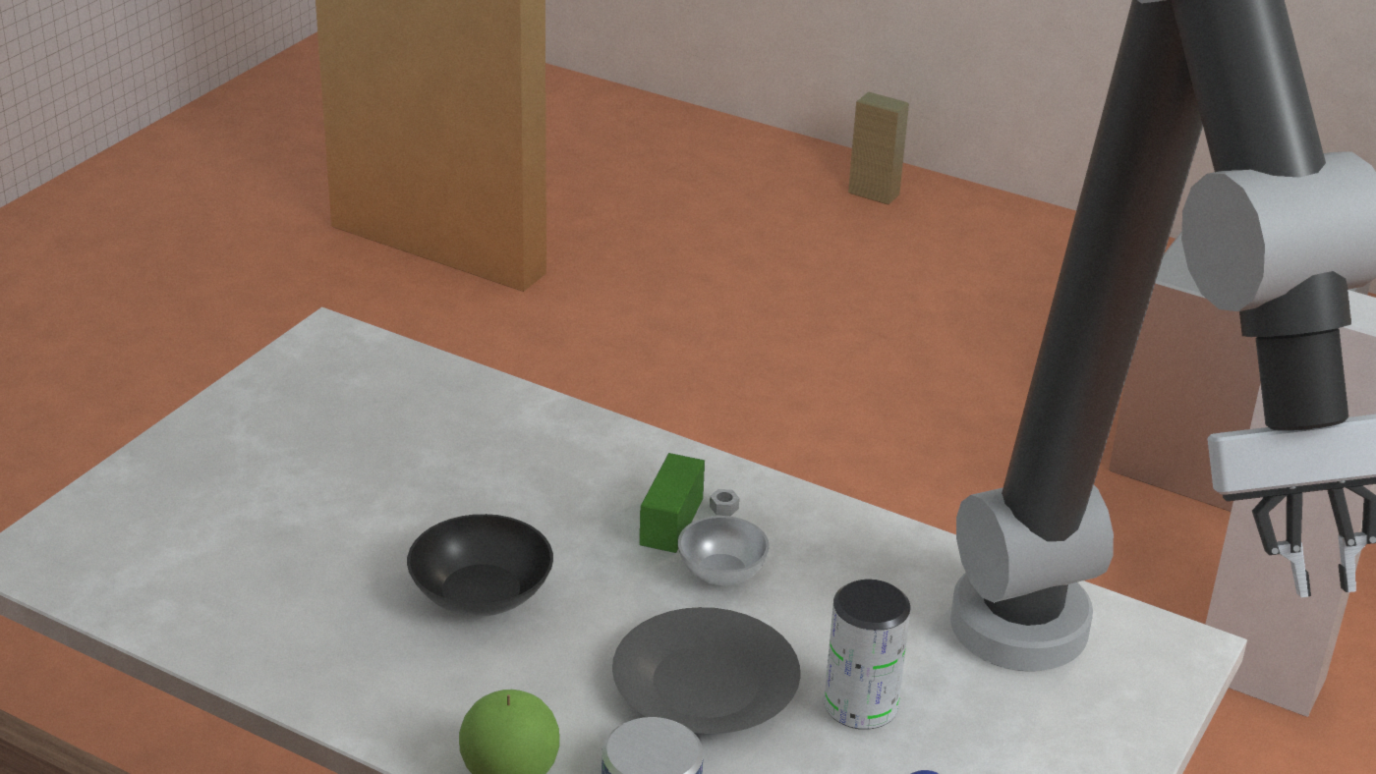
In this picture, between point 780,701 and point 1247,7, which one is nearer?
point 1247,7

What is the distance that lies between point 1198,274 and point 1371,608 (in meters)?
2.032

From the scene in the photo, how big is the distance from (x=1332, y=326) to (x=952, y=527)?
2.045 meters

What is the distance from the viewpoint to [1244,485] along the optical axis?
144.6cm

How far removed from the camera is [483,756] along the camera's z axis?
168.1cm

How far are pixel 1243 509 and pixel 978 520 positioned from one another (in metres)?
1.246

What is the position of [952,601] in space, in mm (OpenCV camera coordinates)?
(246, 199, 1910)

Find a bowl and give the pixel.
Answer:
(480, 564)

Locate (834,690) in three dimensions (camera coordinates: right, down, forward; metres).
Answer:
(0.128, 0.263, 1.786)

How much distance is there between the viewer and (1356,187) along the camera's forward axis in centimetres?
141.1

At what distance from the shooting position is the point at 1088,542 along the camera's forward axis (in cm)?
182.3

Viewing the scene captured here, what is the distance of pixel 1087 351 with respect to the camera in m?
1.666

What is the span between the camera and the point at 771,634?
1.872 meters

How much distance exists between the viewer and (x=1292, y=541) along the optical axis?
4.760 feet

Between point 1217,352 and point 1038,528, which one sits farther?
point 1217,352

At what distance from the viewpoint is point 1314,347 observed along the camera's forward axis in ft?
4.660

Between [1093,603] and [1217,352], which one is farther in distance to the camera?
[1217,352]

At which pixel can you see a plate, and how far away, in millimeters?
(707, 669), 1851 millimeters

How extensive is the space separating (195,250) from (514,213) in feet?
2.232
